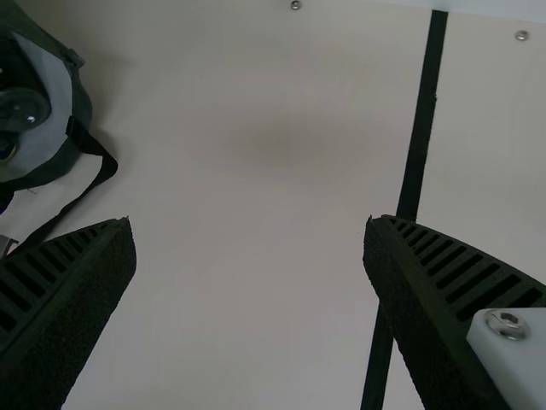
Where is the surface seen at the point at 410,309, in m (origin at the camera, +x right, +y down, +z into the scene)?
(0.033, 0.025, 0.079)

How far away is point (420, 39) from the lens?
0.378 m

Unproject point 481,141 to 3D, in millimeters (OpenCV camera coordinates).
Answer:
(212, -64, 339)

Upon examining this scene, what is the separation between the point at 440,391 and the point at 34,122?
473mm

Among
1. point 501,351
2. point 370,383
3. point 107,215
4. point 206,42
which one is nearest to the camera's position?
point 501,351

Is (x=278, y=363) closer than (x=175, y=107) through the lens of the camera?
Yes

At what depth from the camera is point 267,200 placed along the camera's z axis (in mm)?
345

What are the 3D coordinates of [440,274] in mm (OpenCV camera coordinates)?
(41, 17, 81)

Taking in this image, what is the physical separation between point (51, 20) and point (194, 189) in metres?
0.328

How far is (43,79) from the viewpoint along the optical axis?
380 millimetres

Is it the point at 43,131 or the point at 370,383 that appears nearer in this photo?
the point at 370,383

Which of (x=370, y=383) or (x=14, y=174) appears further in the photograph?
(x=14, y=174)

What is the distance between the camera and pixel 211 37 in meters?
0.409

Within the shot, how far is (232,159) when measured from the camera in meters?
0.362

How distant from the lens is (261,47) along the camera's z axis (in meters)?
0.397

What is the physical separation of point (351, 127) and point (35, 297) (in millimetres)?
331

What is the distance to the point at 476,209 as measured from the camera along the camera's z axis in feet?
1.054

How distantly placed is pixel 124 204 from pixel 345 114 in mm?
258

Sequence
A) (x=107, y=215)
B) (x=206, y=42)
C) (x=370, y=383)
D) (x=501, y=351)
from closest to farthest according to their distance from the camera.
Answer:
1. (x=501, y=351)
2. (x=370, y=383)
3. (x=107, y=215)
4. (x=206, y=42)

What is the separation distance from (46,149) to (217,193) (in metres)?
0.217

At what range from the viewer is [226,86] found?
1.272 ft

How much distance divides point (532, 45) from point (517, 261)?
240 mm

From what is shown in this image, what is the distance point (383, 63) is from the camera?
37.4 cm
